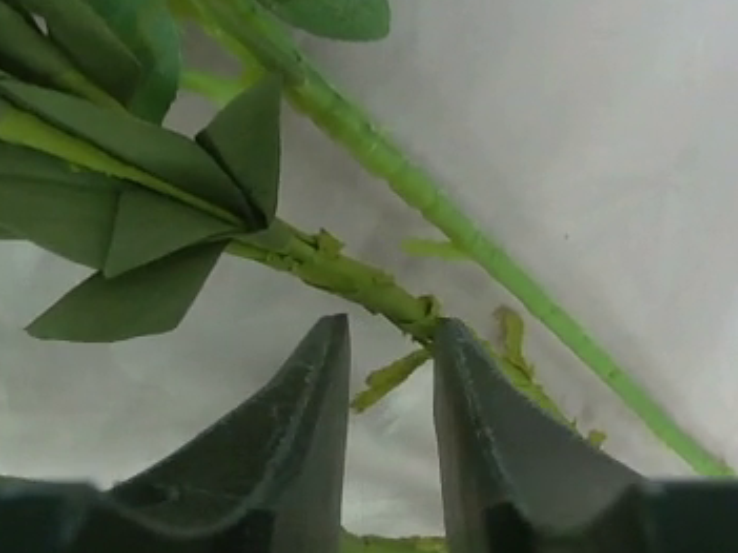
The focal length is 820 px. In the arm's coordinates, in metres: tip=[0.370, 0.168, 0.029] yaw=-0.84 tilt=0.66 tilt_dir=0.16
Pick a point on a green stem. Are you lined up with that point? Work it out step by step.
Green stem: at (364, 282)
Spot straight below the gripper: (379, 326)
Gap right in the image: about -0.003 m
Gap up in the image: about 0.011 m
Image right, in the arm's axes = (cos(yaw), sin(yaw)) = (cos(-0.84), sin(-0.84)) = (0.667, -0.745)
Image up, in the arm's axes = (-sin(yaw), cos(yaw)) = (0.745, 0.667)
Move = gap right * image right + gap up * image up = -0.003 * (0.667, -0.745) + 0.011 * (0.745, 0.667) = (0.006, 0.010) m
New position = tip + move = (0.370, 0.168) + (0.006, 0.010) = (0.376, 0.178) m
Length of the move = sqrt(0.006^2 + 0.010^2) = 0.012 m
Lined up (within 0.02 m)? 0.012 < 0.02, so yes
